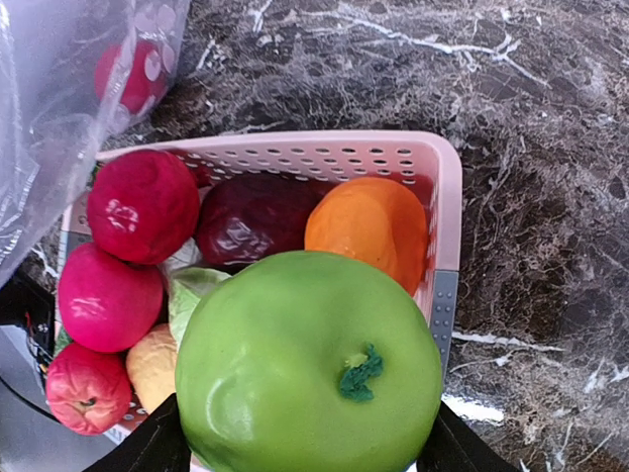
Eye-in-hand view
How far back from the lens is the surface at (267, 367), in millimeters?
63 millimeters

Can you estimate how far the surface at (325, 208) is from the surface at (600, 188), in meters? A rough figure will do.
0.20 meters

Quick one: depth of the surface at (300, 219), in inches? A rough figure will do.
8 inches

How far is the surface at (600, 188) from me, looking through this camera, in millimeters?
191 millimeters

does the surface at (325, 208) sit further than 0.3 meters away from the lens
no

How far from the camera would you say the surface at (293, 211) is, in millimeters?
205 millimeters

